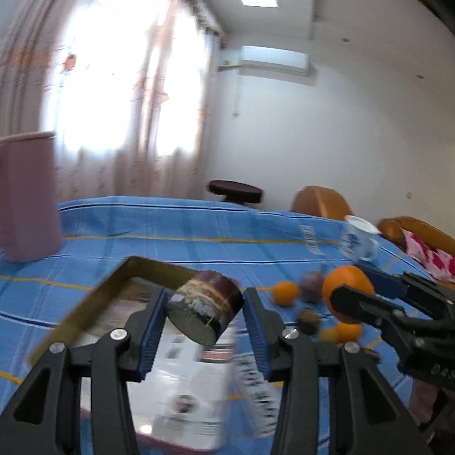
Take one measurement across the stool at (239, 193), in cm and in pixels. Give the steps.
True size ≈ 56.1 cm
Opposite edges: (207, 187), (261, 197)
Size in the image = sqrt((261 - 207)^2 + (197 - 187)^2) = 55 px
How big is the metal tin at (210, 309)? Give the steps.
True size ≈ 3.1 cm
Opposite edges: (180, 287), (229, 323)
Size in the image = sqrt((229 - 180)^2 + (323 - 287)^2) = 61 px
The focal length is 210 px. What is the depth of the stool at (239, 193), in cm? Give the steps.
Distance = focal length * true size / size in the image = 210 * 56.1 / 55 = 214.2 cm
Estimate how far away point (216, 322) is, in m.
0.10
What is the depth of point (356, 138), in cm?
188.6
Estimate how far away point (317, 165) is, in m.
2.18
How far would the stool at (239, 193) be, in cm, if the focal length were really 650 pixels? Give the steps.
Distance = focal length * true size / size in the image = 650 * 56.1 / 55 = 663.0 cm
